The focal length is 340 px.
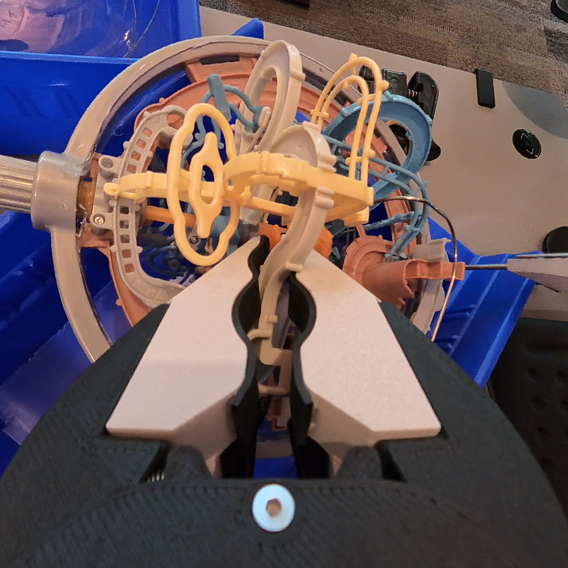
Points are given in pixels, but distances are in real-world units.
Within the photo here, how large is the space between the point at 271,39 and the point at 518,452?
36.4 centimetres

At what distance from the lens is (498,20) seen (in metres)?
1.578

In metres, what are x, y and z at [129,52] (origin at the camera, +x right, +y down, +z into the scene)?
(-0.114, -0.170, 0.239)

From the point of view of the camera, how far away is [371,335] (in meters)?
0.085

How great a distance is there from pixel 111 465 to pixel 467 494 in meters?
0.059

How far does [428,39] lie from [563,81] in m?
0.711

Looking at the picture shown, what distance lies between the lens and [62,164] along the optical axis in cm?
11.8

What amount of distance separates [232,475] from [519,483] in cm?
13.5

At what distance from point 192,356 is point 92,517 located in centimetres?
3.5

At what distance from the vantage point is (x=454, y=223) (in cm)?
31.4

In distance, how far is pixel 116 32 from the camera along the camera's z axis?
0.237 m

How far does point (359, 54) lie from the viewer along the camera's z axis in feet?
1.084

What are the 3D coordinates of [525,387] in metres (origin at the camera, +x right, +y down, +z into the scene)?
(0.189, 0.080, 0.274)

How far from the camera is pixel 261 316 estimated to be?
0.110m

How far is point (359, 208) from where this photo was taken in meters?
0.106

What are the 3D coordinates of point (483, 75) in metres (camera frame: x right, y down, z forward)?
(0.216, -0.227, 0.364)

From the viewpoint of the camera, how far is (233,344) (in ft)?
0.268
